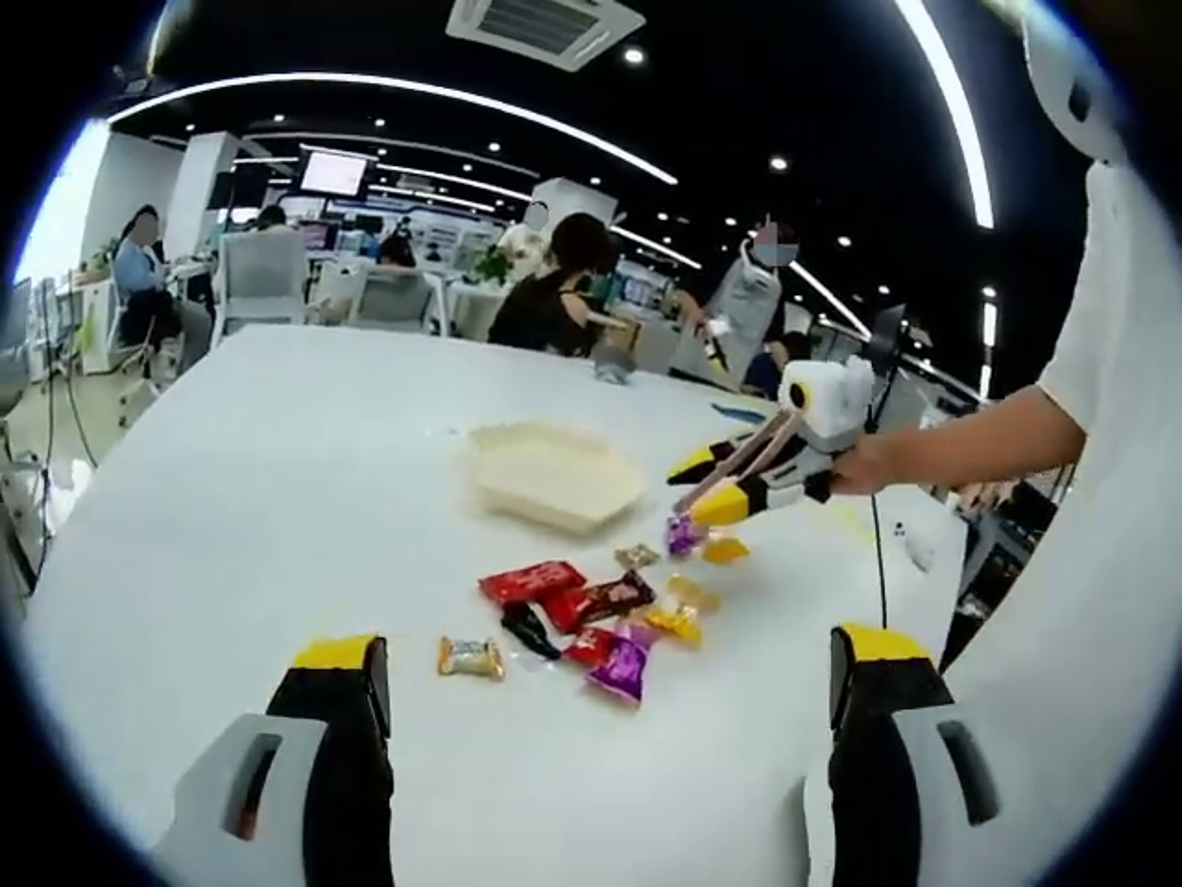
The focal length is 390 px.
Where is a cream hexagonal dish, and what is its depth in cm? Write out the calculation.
Position in the image: (556, 475)
Opposite edges: (474, 452), (638, 499)
Size in pixels = sqrt((638 - 474)^2 + (499 - 452)^2) = 171 px
Real size: about 20.1 cm
Depth = focal length * real size / size in pixels = 390 * 20.1 / 171 = 45.8 cm
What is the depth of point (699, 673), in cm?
26.3
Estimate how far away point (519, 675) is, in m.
0.22
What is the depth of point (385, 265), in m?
1.38
